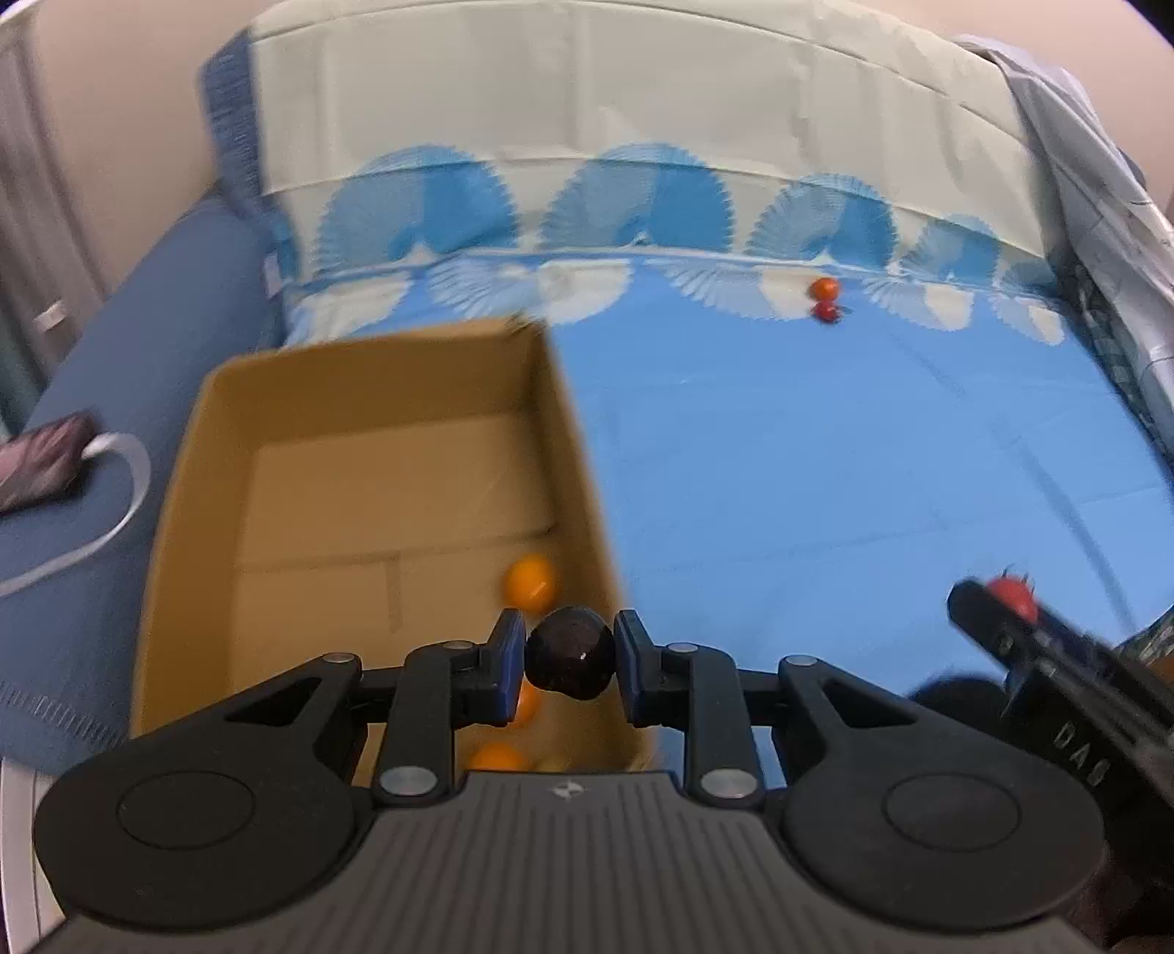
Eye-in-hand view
In a camera frame with z pointing forward, is the z-offset from the orange fruit @ (532, 584) to the dark round fruit @ (569, 647) positive or negative?
Answer:
negative
If the camera faces along -z, as in OpenGL, which would have the larger z coordinate, the dark round fruit @ (569, 647) or the orange fruit @ (532, 584)?
Answer:
the dark round fruit
Starting from the centre of the picture, which direction leads toward the cardboard box @ (356, 494), right or left?
Answer:
left
